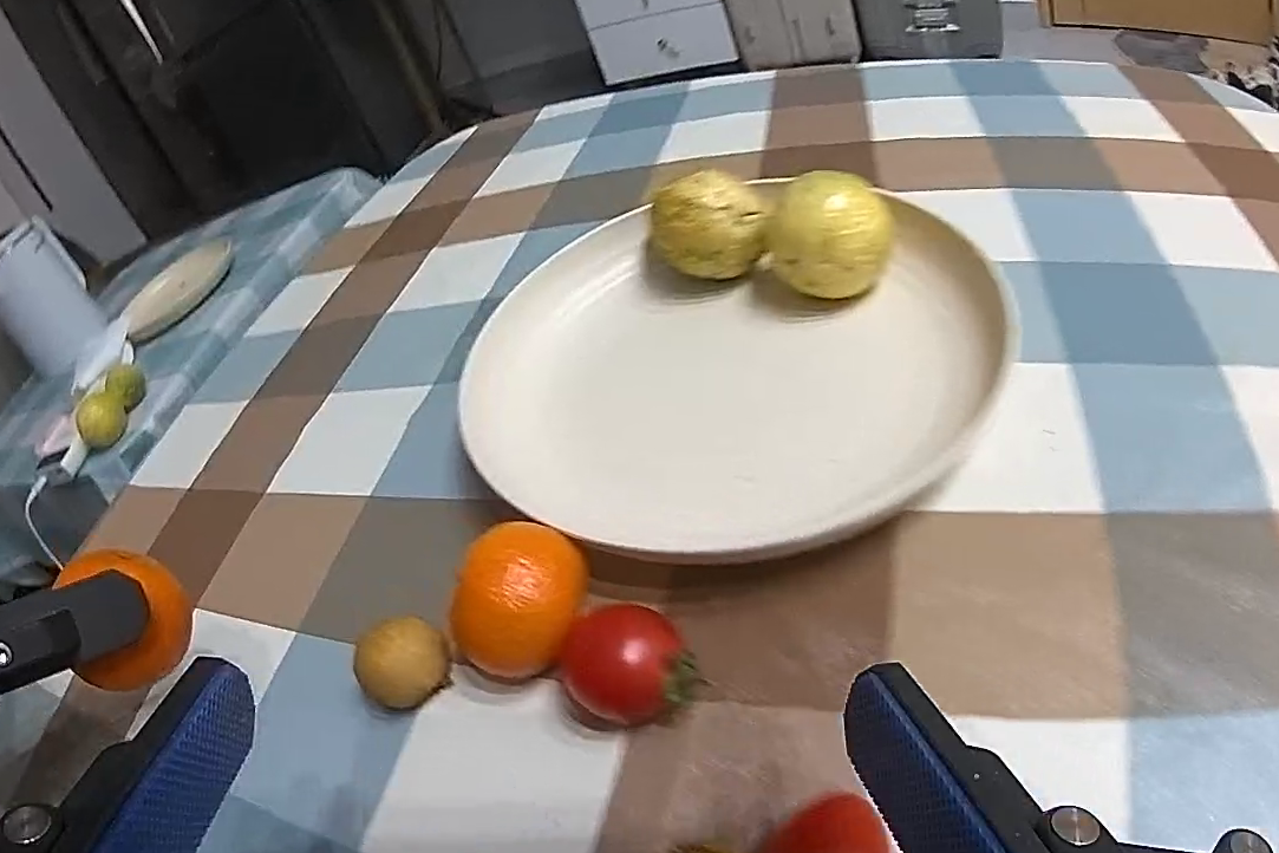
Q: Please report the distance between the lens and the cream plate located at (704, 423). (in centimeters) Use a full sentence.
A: In this image, the depth of the cream plate located at (704, 423) is roughly 24.3 centimeters.
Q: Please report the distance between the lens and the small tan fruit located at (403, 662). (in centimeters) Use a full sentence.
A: In this image, the depth of the small tan fruit located at (403, 662) is roughly 19.5 centimeters.
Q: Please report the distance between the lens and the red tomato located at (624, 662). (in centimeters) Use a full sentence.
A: In this image, the depth of the red tomato located at (624, 662) is roughly 17.1 centimeters.
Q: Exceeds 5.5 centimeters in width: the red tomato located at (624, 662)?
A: No
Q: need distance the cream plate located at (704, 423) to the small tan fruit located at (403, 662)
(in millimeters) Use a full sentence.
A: The distance from the cream plate located at (704, 423) to the small tan fruit located at (403, 662) is 126 millimeters.
